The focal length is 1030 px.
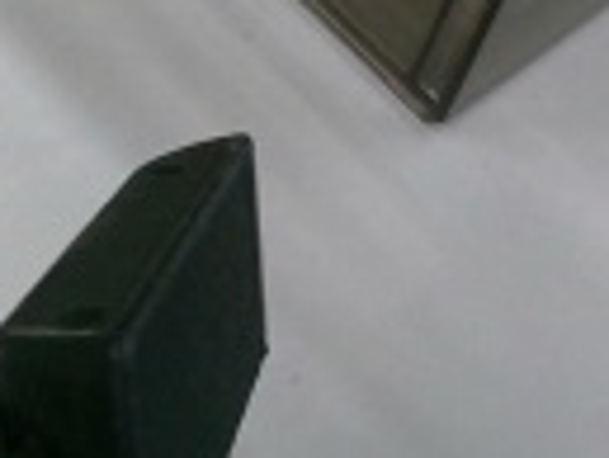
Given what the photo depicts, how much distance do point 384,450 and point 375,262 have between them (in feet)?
0.102

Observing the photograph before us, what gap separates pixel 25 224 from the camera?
164 millimetres

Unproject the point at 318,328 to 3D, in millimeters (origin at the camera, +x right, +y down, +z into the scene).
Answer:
(3, 15, 164)

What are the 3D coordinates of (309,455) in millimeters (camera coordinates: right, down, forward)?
(1, 32, 154)

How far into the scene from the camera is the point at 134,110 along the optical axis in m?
0.177

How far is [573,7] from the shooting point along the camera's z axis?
19.0 centimetres

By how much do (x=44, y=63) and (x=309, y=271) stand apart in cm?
5.7

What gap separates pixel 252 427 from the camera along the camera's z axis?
155 millimetres

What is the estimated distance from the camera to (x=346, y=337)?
0.537 feet

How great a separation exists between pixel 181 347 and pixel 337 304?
0.293ft

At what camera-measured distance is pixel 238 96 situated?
7.17 inches

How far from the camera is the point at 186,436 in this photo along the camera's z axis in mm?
80

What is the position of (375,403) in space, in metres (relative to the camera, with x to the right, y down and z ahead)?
(0.011, 0.026, 0.159)

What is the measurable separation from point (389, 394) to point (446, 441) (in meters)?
0.011

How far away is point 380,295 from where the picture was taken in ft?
0.552

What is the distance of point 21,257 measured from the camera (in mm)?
162
